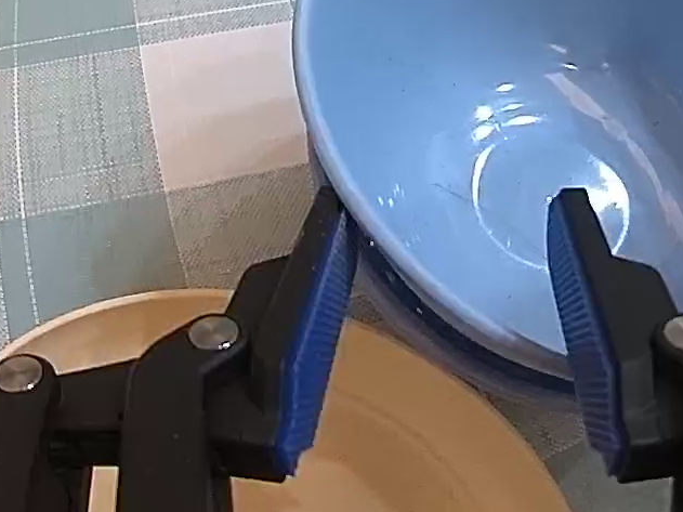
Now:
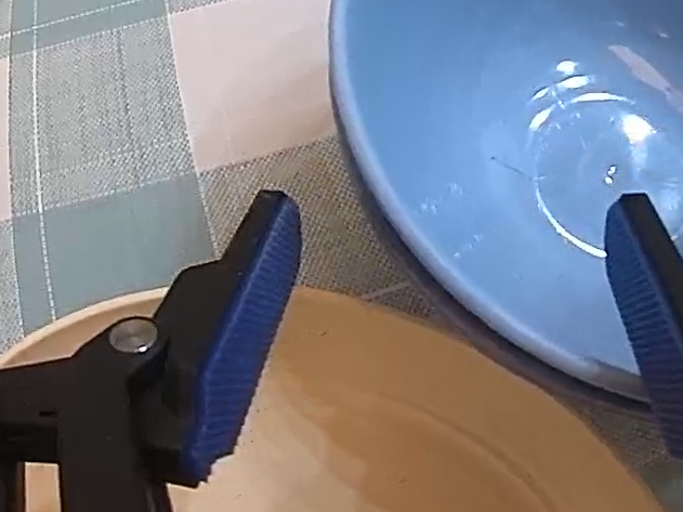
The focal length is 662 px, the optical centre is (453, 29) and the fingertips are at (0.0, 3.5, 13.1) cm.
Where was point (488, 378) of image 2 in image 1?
[419, 375]
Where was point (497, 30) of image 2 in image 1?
[446, 46]
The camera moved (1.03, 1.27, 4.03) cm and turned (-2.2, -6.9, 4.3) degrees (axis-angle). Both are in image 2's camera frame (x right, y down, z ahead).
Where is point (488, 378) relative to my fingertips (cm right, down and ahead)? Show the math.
Match in image 1: (419, 375)
Lens distortion: too large to triangulate
Estimated depth ≈ 15.4 cm
Right of the camera ≈ 0.9 cm
Down from the camera ≈ 9.0 cm
Offset = (right, down, depth) − fingertips = (0.9, 9.0, 15.4) − (0.0, 3.5, 13.1) = (0.9, 5.5, 2.3) cm
Between the fingers? no
